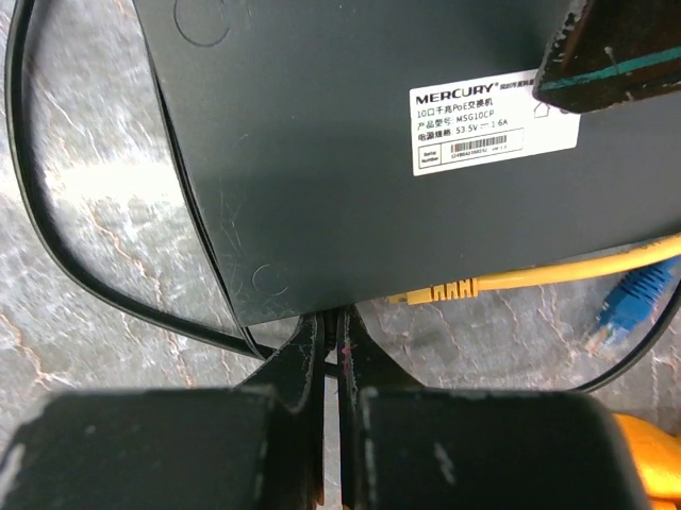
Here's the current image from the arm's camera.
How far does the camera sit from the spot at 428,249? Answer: 11.7cm
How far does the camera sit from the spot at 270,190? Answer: 10.4cm
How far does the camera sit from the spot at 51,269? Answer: 13.4cm
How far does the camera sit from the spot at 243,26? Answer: 8.8cm
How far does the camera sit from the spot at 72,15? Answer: 11.0cm
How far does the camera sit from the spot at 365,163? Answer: 10.4cm
